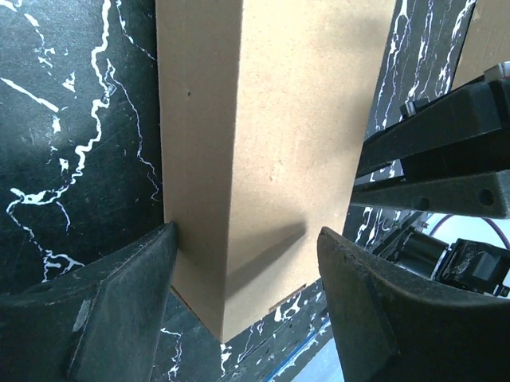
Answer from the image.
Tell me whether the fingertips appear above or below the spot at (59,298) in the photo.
Above.
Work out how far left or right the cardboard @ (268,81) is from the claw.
0.008m right.
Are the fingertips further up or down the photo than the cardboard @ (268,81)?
Down.
